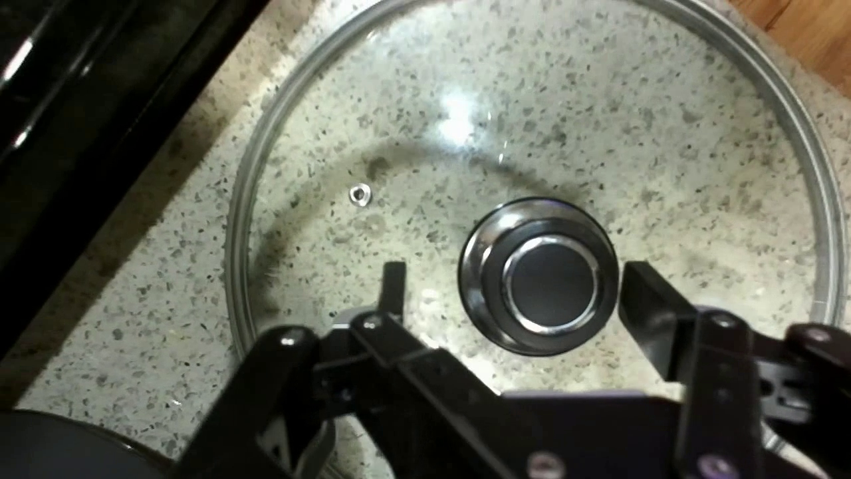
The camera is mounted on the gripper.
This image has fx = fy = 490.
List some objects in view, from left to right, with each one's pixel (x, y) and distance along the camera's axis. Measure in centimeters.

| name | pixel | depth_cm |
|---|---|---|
| black stove | [90, 90] | 17.9 |
| glass pot lid | [682, 149] | 21.7 |

